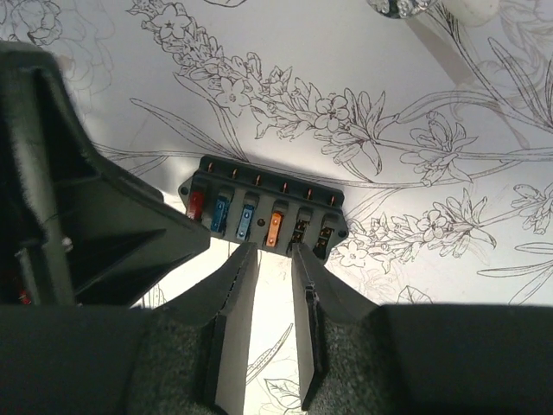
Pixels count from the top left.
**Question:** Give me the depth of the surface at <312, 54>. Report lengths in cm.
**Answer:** That's 19.9 cm.

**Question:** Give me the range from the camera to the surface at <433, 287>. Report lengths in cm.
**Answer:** 24.1 cm, roughly.

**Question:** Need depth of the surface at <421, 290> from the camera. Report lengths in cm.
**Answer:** The surface at <421, 290> sits about 24.2 cm away.

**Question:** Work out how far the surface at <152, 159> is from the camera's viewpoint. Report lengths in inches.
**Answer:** I'd say 8.7 in.

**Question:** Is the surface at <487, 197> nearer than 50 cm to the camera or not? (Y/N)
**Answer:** Y

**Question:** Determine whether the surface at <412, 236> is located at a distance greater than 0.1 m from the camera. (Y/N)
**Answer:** Y

